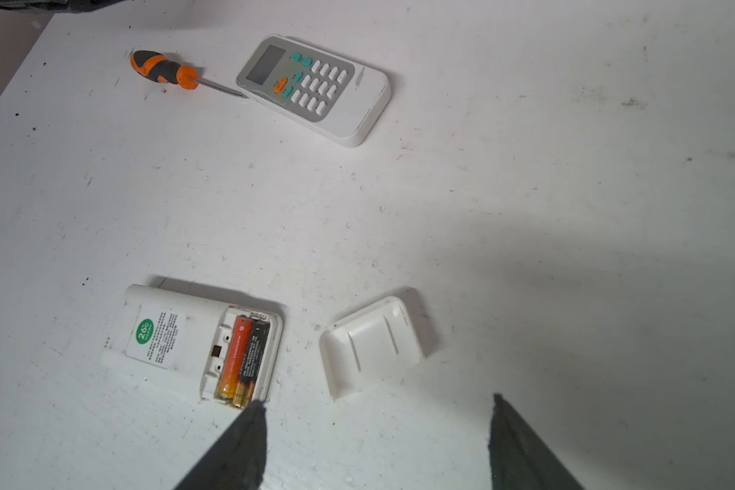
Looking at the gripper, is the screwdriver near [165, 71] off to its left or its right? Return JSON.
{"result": "left"}
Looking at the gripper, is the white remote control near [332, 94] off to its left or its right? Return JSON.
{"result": "left"}
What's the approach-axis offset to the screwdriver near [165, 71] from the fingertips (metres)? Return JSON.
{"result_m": 0.281}
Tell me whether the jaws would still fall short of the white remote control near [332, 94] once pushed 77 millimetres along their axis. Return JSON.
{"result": true}
